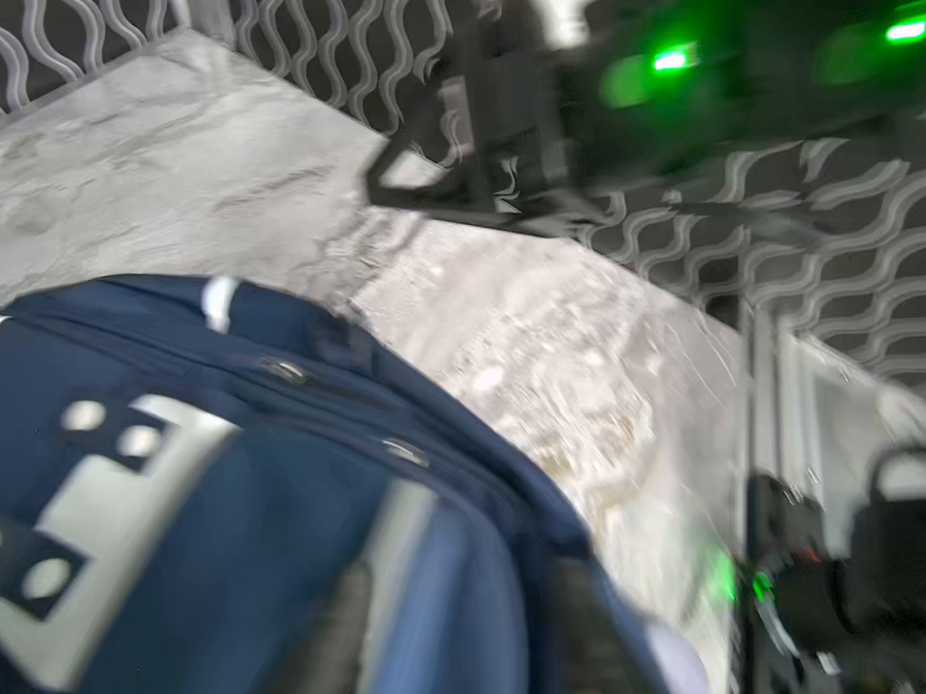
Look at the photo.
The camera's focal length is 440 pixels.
**Question:** Is the gap between the fingertips and the backpack at (194, 535) smaller than 20cm? Return a boolean.
**Answer:** True

